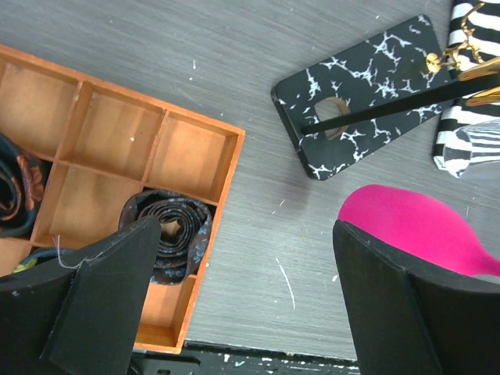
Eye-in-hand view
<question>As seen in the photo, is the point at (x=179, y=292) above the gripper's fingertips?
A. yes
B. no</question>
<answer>B.</answer>
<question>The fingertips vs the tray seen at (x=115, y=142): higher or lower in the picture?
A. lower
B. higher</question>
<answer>A.</answer>
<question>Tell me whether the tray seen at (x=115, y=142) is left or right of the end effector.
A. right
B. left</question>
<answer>B.</answer>
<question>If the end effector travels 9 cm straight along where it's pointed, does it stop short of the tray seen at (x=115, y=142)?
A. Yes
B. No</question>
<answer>A.</answer>
